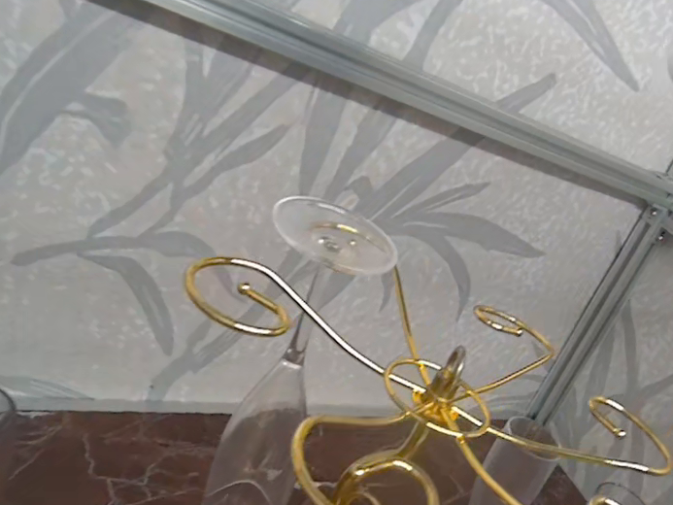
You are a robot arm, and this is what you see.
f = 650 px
> how about point (332, 172), is it farther than 0.42m from the camera
yep
> How much is the distance from point (84, 244) to point (649, 189)? Tell me briefly.
roughly 0.689m
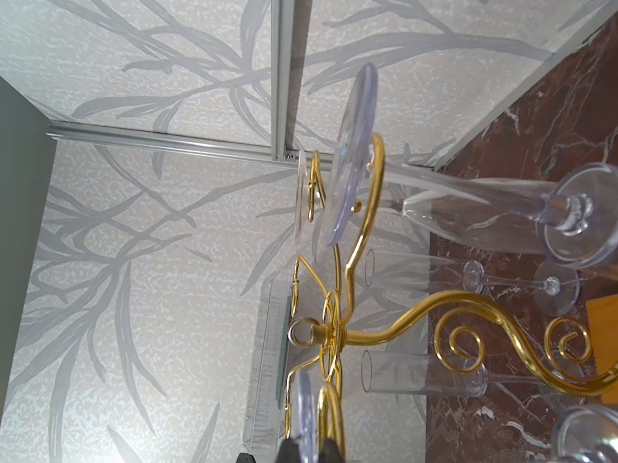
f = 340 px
> how about point (264, 91), is it farther than 2m from the camera
nope
> How much is the distance from point (83, 103) to point (184, 426)? Tell me briefly.
roughly 0.709m
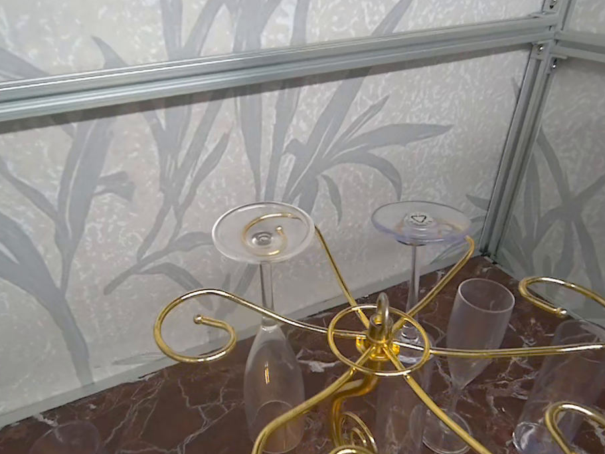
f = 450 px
> how about point (595, 240), is it farther than 0.4m from the camera
yep
> How much is the distance from point (454, 185) to point (56, 123)? Tell me briefly.
roughly 0.677m
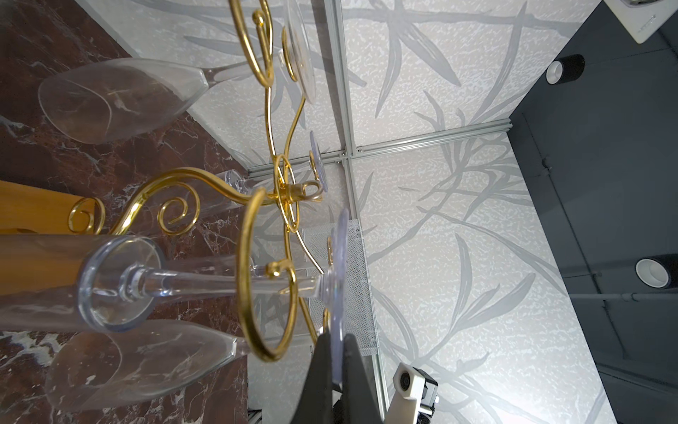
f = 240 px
> how about point (152, 48), is it farther than 0.9m from the camera
nope
> How much is the distance from point (474, 98) to point (152, 48)? Tell me briefly.
roughly 0.821m
